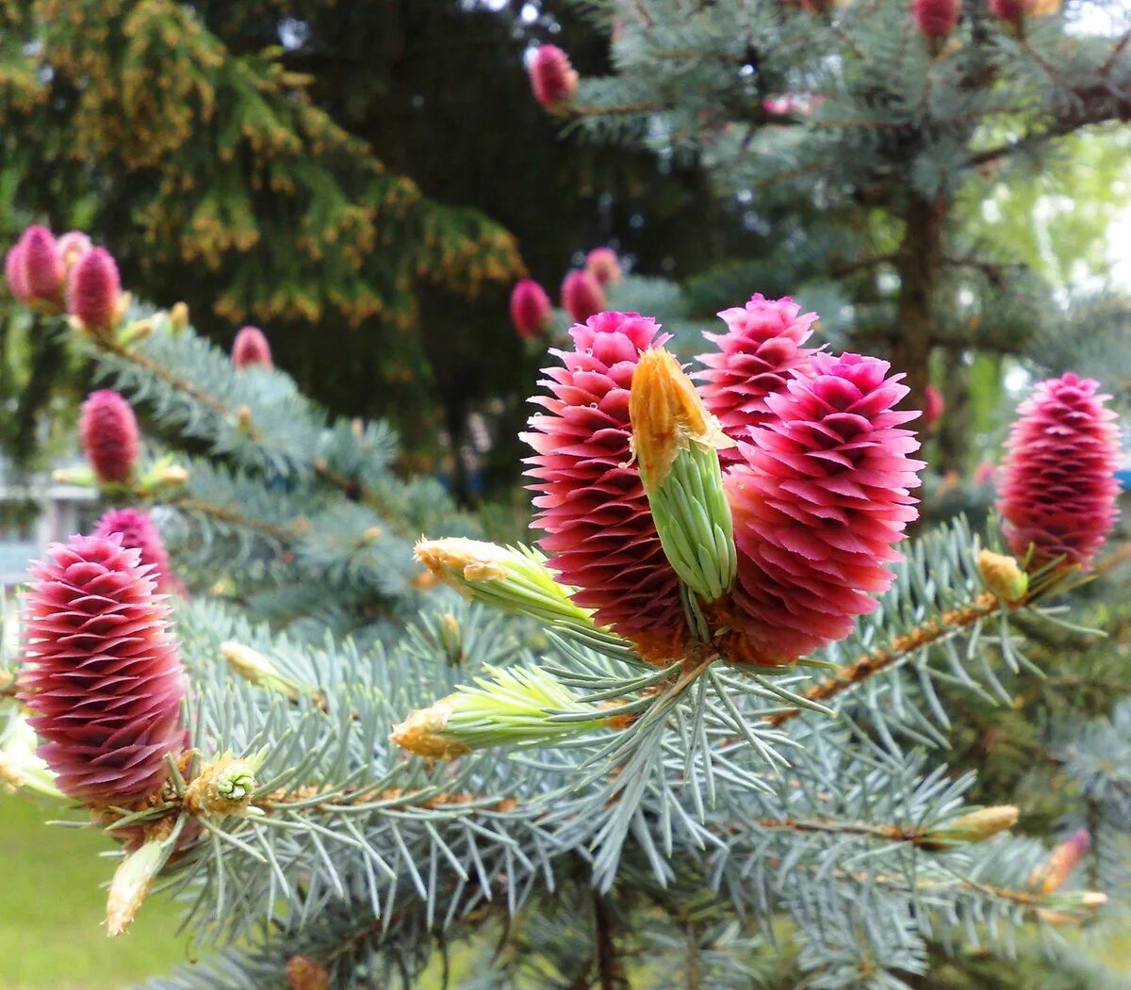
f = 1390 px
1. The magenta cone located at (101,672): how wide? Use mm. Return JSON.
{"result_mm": 27}
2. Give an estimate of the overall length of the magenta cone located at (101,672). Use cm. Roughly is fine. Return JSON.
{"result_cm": 5}
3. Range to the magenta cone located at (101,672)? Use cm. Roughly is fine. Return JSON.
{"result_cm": 24}
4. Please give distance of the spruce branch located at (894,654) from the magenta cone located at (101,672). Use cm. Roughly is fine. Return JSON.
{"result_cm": 17}
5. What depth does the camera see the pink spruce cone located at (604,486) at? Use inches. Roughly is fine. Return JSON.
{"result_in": 8}
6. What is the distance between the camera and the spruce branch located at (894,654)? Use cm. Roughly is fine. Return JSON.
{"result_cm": 31}
